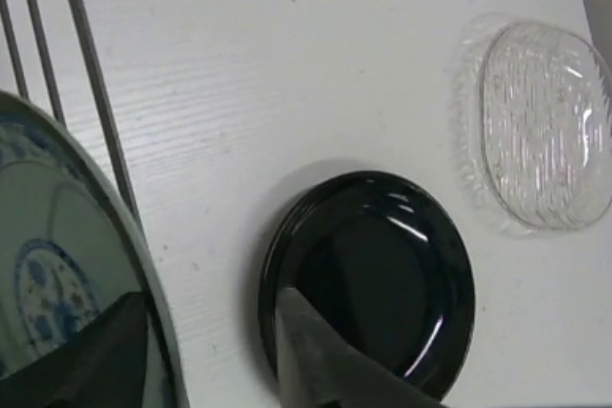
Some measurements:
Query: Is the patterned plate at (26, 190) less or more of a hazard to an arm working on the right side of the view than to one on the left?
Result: less
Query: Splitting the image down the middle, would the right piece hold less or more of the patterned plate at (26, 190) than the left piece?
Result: less
